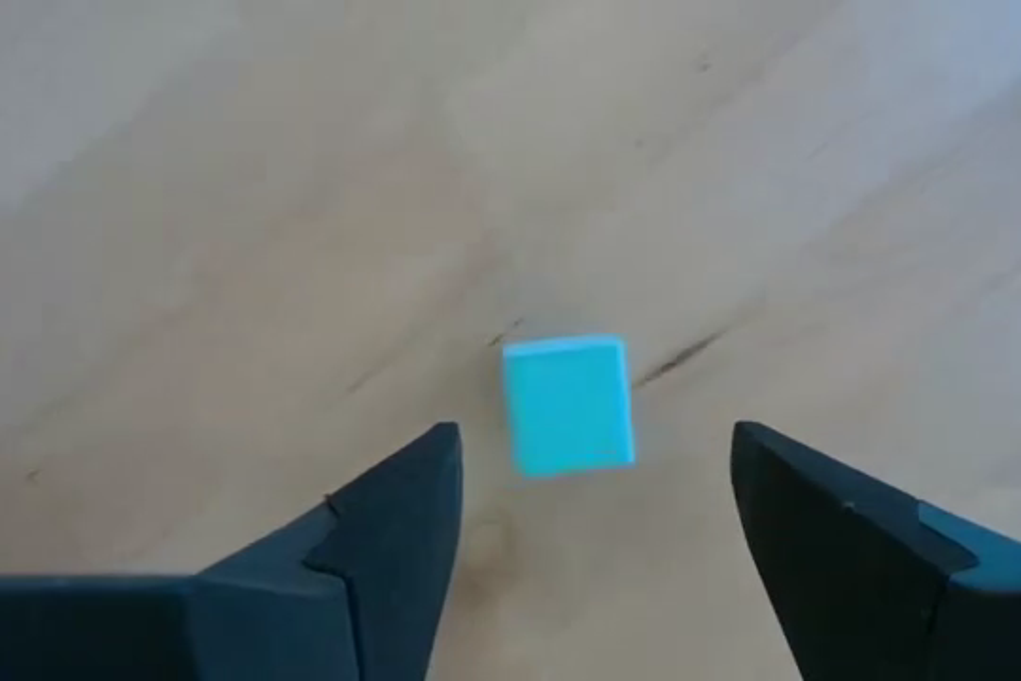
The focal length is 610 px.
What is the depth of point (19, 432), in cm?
15.9
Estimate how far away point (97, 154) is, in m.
0.155
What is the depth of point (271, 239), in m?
0.163
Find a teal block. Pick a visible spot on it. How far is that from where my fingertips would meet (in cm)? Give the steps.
Where the fingertips would meet: pixel (588, 453), depth ≈ 11.0 cm
Teal block: pixel (566, 371), depth ≈ 15.0 cm
Forward = object depth - fingertip depth = 15.0 - 11.0 = 4.0 cm
Right of the fingertips ≈ -0.2 cm
Down from the fingertips ≈ -1.3 cm
Distance = sqrt(forward^2 + right^2 + down^2) = sqrt(4.0^2 + (-0.2)^2 + (-1.3)^2) = 4.2 cm
